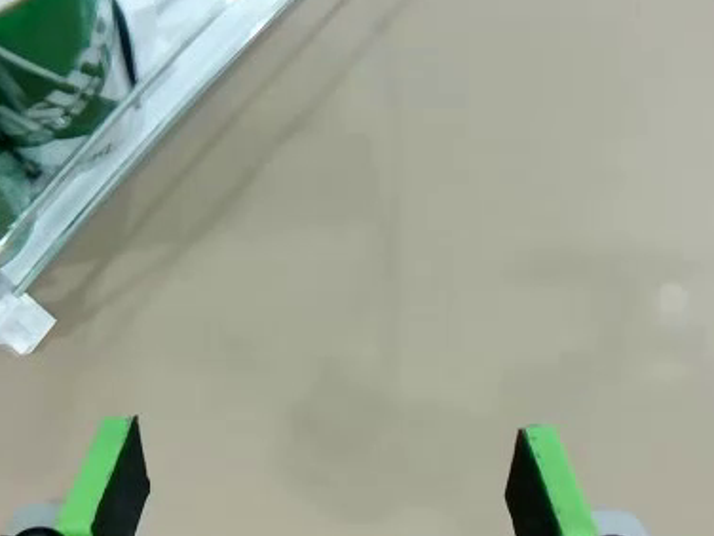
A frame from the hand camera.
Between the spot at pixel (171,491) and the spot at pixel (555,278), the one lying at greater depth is the spot at pixel (555,278).
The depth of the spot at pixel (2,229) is 21 centimeters.
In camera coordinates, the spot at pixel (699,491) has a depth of 30 centimeters.
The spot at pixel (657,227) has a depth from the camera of 31 centimeters.
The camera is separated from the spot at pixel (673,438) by 30 centimeters.
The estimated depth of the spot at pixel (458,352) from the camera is 28 centimeters.
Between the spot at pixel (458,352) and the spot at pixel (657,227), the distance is 12 centimeters.
